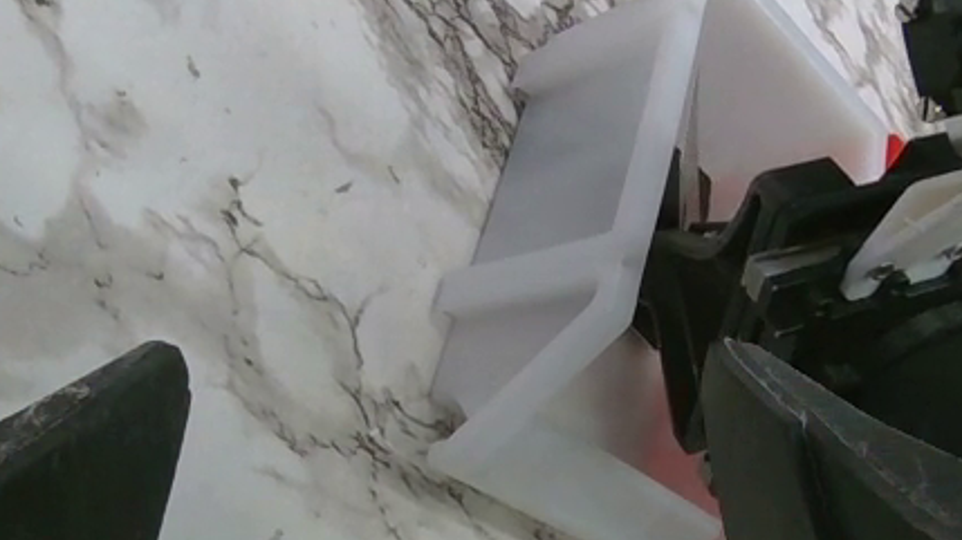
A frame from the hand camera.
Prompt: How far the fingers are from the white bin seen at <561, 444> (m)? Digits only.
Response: 0.129

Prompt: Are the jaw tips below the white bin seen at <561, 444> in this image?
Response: no

